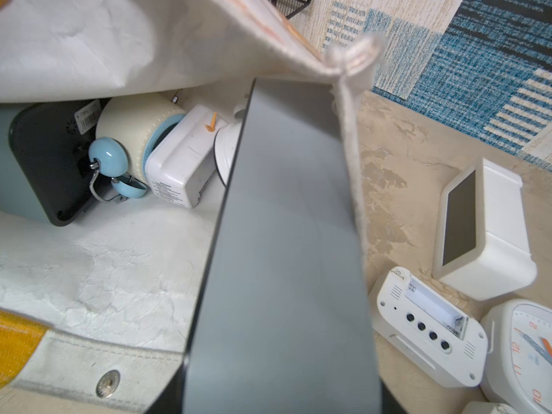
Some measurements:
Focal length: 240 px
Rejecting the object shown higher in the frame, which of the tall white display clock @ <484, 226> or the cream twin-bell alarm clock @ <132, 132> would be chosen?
The tall white display clock
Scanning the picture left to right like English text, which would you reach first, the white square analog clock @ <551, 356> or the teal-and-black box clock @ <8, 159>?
The teal-and-black box clock
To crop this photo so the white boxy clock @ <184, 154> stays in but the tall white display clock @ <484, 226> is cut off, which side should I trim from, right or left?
Right
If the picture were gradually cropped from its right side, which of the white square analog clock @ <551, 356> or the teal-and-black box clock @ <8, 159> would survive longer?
The teal-and-black box clock
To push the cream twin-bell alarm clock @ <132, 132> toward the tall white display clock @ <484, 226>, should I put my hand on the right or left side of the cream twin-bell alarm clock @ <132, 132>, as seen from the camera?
Left
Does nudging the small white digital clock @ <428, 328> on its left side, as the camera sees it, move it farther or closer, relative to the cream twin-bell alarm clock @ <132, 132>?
Farther
